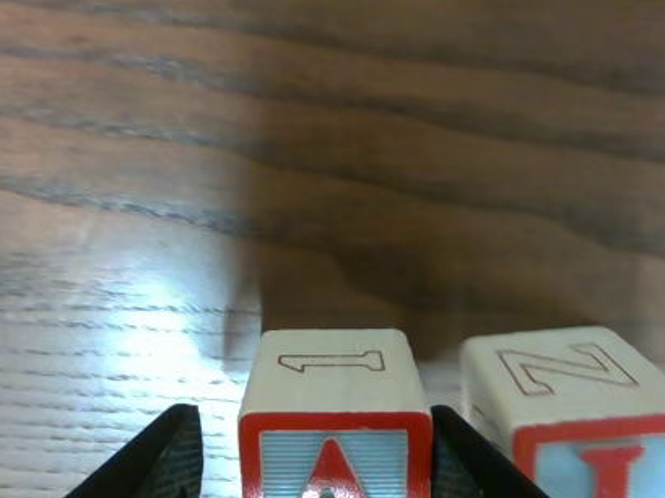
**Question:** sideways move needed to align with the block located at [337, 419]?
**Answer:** About 0.6 centimetres to the right.

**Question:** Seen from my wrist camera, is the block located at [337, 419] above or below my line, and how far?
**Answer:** 1.4 centimetres up.

